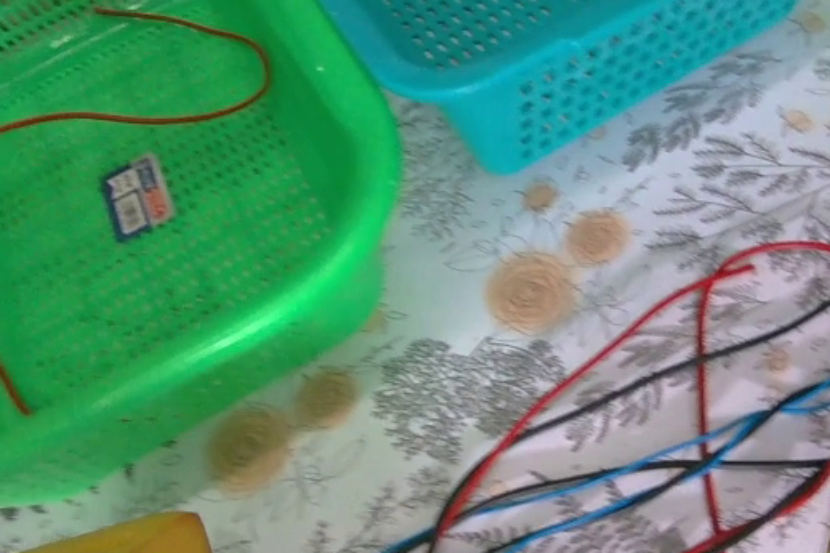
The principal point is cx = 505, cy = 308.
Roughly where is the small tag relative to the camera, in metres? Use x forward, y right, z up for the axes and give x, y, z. (0.352, -0.210, 0.067)
